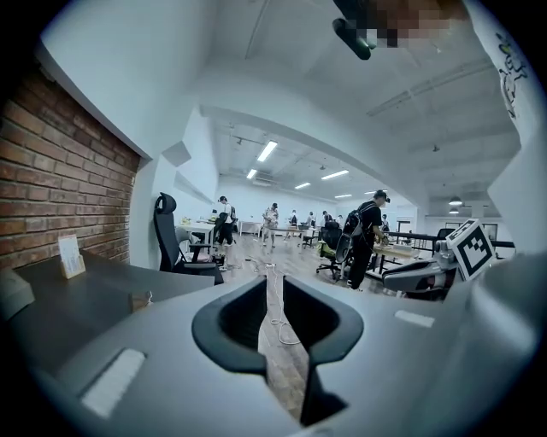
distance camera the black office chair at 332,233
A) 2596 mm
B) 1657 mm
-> A)
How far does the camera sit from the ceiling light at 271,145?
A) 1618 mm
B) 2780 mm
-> B)
